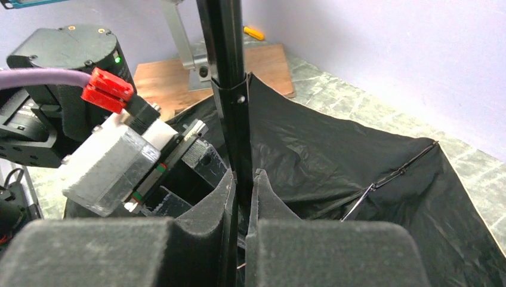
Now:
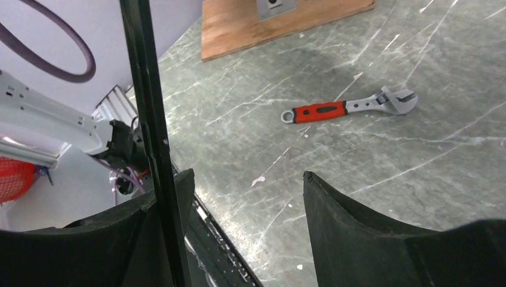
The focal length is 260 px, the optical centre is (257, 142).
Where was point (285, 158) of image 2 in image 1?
hidden
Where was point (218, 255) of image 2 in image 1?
out of view
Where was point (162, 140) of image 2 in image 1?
moved
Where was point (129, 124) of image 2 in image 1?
[7, 174]
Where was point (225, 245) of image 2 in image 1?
out of view
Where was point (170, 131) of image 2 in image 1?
[59, 191]
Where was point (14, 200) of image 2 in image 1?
out of view
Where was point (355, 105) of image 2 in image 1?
hidden
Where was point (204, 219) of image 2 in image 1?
out of view
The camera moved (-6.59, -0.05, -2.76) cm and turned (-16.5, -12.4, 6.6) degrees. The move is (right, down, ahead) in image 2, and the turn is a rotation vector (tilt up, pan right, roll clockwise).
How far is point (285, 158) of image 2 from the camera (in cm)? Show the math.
In image 1: hidden, so can't triangulate
Depth by eye ≈ 52.9 cm
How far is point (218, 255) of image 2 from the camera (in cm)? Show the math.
In image 1: out of view, so can't triangulate
Depth by eye ≈ 50.6 cm
